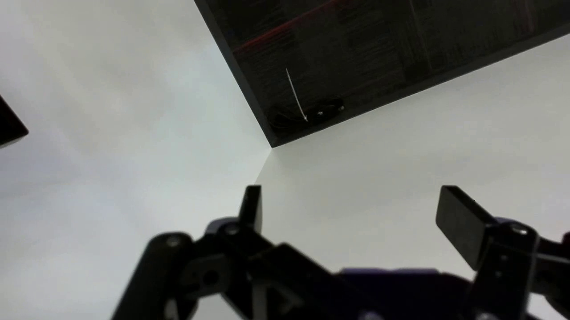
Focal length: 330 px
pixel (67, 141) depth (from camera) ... 49 cm
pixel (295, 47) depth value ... 117 cm
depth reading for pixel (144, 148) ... 63 cm
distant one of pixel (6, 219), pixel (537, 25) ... Pixel (537, 25)
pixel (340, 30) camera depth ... 113 cm
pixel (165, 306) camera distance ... 8 cm
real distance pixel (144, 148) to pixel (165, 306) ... 60 cm
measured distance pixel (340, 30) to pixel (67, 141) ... 93 cm
